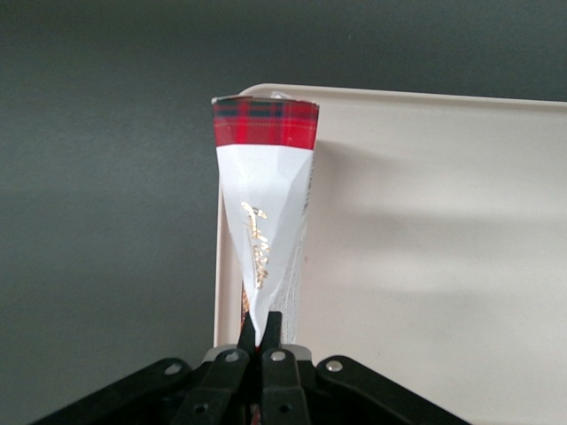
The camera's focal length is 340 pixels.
the point at column 461, row 364 distance to camera: 28.2 cm
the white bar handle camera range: Not visible
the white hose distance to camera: No white hose visible
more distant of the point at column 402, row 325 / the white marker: No white marker in view
d(the point at column 186, row 343, the point at column 16, row 27): 27.7 cm
sensor-to-red cookie box distance: 13.8 cm
